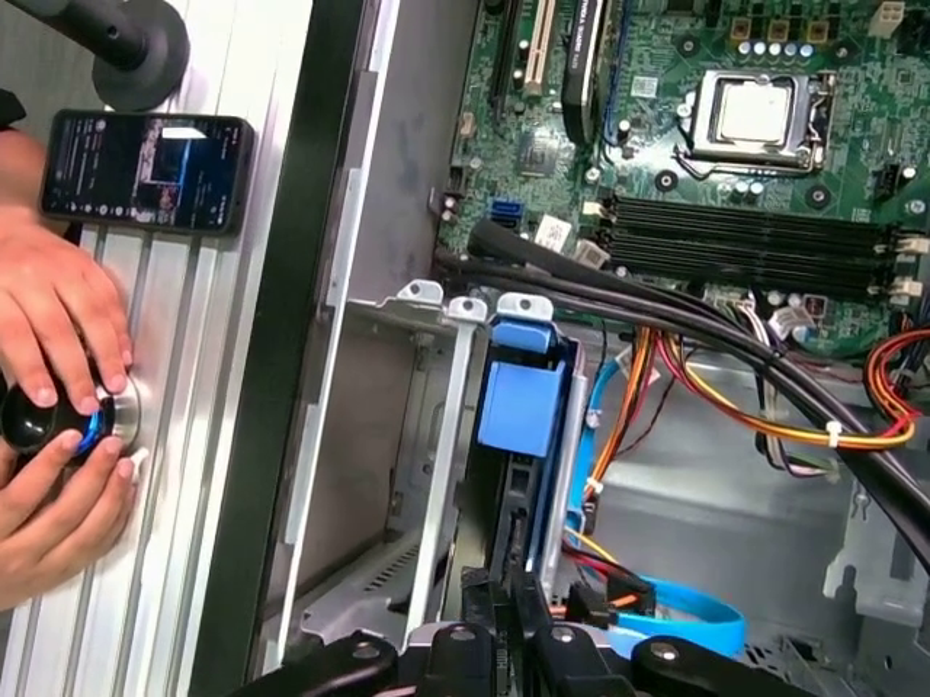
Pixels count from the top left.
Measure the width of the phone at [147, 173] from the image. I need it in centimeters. 7.7cm
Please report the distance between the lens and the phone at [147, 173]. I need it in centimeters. 38.8cm
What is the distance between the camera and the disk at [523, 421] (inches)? 6.9in
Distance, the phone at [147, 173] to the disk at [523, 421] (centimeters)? 34.8cm
